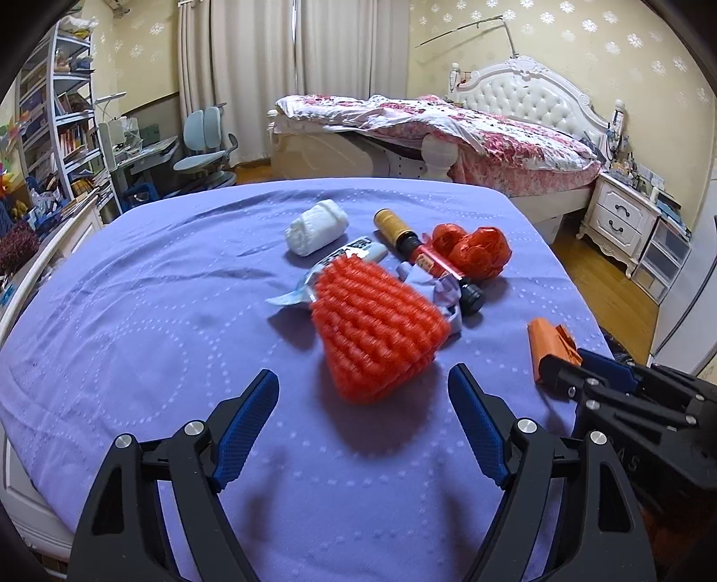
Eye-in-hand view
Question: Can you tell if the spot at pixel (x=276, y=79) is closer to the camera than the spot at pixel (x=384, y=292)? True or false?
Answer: False.

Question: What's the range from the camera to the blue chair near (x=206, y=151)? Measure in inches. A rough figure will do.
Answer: 73in.

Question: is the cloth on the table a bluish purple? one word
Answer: Yes

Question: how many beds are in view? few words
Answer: Just one bed

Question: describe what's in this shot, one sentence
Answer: A cloth-covered table in a bedroom holds a red foam net, a white roll, a tube and some crumpled items, with black gripper parts in the foreground and a bed behind.

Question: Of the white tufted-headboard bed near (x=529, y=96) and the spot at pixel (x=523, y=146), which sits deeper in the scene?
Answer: The white tufted-headboard bed near (x=529, y=96).

